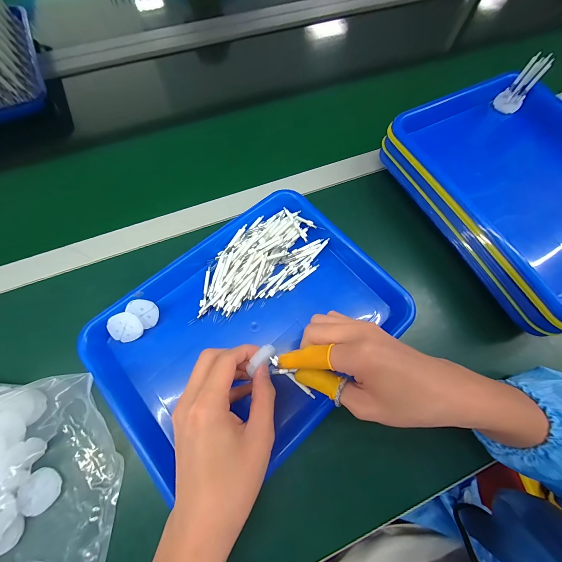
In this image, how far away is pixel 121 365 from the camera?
0.289 meters

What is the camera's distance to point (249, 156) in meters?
0.781

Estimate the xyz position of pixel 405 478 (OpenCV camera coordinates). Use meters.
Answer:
(0.134, 0.212, 0.274)

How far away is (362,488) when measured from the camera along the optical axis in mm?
277

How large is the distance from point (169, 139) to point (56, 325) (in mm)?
610

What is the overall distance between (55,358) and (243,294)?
0.245 meters

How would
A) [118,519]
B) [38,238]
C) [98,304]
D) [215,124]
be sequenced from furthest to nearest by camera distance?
[215,124] → [38,238] → [98,304] → [118,519]

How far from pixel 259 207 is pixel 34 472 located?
37.2 centimetres

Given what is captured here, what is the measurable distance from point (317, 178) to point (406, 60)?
1.413 meters

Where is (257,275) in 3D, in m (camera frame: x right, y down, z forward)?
(-0.029, -0.006, 0.317)

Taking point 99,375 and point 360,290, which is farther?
point 360,290

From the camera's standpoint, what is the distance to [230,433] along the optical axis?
0.188 m

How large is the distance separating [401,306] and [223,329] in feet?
0.719

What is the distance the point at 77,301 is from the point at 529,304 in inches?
21.51

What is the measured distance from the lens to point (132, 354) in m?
0.295

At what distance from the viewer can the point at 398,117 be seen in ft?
1.128

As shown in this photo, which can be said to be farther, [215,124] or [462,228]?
[215,124]

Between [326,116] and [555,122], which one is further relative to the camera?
[326,116]

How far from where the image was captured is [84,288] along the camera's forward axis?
0.340 meters

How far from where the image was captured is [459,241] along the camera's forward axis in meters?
0.326

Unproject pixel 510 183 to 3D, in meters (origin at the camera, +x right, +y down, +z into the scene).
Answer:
(0.385, -0.164, 0.428)

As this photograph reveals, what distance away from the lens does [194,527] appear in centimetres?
17.6

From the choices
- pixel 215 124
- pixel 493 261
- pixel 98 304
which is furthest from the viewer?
pixel 215 124
